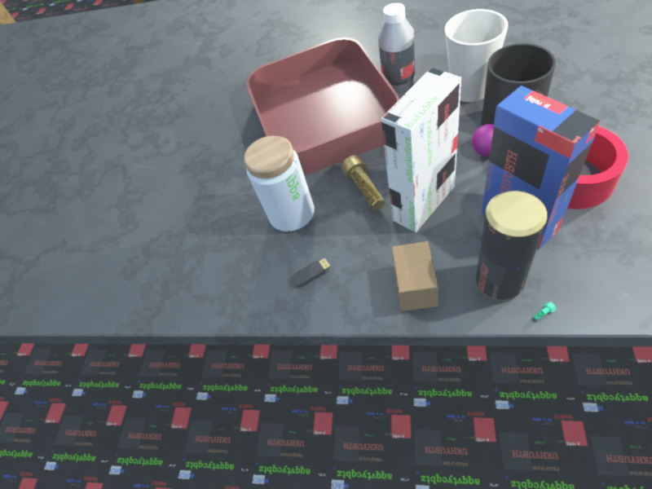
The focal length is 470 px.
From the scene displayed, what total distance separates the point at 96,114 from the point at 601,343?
35.09 inches

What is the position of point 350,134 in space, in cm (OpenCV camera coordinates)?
(3.5, -15.5, 65.7)

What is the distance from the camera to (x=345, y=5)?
930 millimetres

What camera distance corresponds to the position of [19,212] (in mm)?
764

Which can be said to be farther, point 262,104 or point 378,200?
point 262,104

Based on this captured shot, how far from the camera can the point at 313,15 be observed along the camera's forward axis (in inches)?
36.62

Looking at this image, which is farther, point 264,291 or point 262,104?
point 262,104

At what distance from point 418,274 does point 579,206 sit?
22.9cm

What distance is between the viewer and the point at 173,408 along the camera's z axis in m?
1.262

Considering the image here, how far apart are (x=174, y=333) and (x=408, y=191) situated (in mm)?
336

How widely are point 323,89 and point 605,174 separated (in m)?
0.451

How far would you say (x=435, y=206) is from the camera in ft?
1.994

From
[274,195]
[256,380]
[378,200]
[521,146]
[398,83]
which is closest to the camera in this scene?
[521,146]

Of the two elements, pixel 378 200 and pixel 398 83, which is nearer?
pixel 378 200

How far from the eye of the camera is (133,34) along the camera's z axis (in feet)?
3.356

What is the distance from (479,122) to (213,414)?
982 mm

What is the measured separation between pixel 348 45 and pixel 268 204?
0.369 meters

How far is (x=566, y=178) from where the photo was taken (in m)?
0.455

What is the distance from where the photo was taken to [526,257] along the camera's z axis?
17.75 inches

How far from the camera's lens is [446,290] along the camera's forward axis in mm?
546

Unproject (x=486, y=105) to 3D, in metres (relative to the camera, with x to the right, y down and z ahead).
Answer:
(0.219, -0.189, 0.634)

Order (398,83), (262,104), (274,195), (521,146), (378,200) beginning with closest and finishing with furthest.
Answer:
(521,146), (274,195), (378,200), (398,83), (262,104)

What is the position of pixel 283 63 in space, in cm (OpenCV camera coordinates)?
(-7.2, -30.7, 79.1)
